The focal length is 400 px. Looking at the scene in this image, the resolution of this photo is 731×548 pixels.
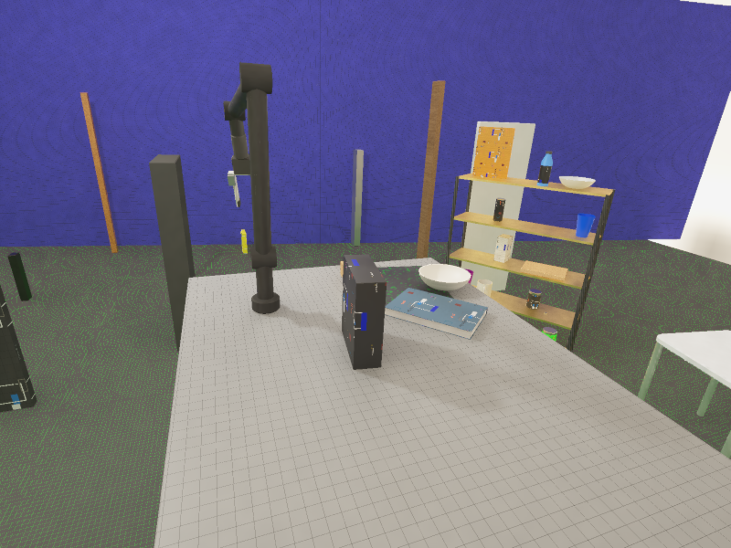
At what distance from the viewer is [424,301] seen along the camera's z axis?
3.573 feet

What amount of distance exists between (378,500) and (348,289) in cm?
41.0

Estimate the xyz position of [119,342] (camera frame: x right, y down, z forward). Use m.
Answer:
(-1.449, 0.401, 2.370)

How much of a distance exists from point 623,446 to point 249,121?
2.988 feet

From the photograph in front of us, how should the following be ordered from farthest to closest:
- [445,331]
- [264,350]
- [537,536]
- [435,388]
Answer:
[445,331] > [264,350] > [435,388] > [537,536]

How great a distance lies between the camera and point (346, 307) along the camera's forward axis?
877 mm

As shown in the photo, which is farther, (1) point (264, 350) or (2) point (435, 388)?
(1) point (264, 350)

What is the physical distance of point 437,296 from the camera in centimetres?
112.6

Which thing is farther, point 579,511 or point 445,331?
point 445,331

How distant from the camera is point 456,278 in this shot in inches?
50.34

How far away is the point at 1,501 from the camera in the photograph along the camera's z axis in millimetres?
1398

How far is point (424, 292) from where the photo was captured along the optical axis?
3.760 feet

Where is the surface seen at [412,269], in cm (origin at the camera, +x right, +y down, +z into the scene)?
(16.1, -1.4, 137.6)

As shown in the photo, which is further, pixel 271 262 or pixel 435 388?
pixel 271 262

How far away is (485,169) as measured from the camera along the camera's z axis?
2363 millimetres

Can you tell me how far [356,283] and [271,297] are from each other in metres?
0.369

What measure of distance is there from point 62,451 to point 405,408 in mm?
1630

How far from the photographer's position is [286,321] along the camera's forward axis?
1.004 m

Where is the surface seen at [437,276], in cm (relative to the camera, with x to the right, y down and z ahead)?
(23.1, 0.7, 129.7)

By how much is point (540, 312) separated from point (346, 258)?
6.121ft

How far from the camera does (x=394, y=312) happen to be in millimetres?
1040

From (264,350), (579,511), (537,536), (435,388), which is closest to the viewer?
(537,536)

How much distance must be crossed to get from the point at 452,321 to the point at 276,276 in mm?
583
